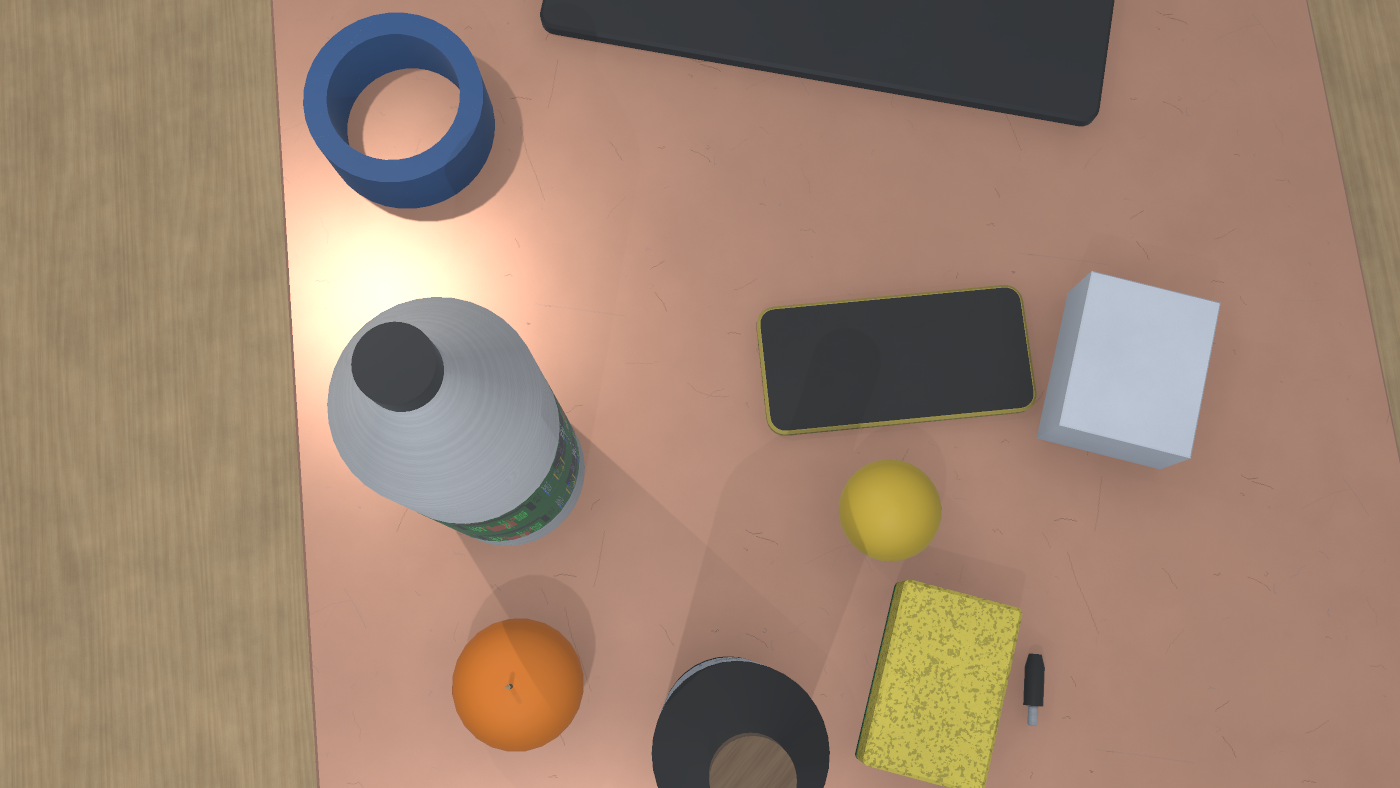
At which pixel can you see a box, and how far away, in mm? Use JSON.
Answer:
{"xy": [1129, 371], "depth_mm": 748}

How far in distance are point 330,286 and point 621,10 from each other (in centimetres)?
24.1

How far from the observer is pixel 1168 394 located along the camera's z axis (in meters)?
0.75

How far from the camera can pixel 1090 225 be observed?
0.82 m

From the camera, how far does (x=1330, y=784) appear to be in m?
0.76

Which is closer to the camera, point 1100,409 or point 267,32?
point 1100,409

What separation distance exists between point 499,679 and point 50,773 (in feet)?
2.95

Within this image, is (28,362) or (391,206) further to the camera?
(28,362)

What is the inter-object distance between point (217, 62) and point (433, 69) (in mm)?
798

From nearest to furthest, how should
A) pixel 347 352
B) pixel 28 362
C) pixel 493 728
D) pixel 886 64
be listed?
pixel 347 352
pixel 493 728
pixel 886 64
pixel 28 362

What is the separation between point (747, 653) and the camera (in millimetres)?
770

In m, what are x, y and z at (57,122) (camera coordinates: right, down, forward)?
(-0.706, -0.298, 1.495)

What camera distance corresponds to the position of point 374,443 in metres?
0.52

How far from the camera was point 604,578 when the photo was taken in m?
0.78

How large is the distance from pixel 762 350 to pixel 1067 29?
272 mm

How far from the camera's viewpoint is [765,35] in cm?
82.3

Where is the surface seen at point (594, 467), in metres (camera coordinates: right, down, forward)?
(-0.061, 0.043, 0.788)

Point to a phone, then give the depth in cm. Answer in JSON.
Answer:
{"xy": [895, 360], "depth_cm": 79.2}

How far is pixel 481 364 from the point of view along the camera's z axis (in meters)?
0.53
